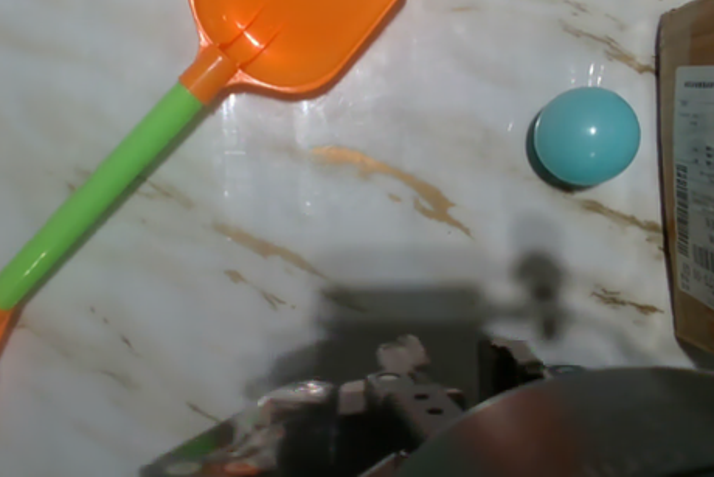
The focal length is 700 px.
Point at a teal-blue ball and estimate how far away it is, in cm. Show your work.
Pixel: (587, 128)
Opposite edges: (550, 173), (623, 99)
Apparent span = sqrt((623 - 550)^2 + (173 - 99)^2) = 104 px
Physical span: about 5.5 cm
Depth = focal length * physical span / apparent span = 700 * 5.5 / 104 = 37.0 cm
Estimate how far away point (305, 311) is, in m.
0.431
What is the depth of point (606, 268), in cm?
43.3
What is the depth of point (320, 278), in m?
0.430
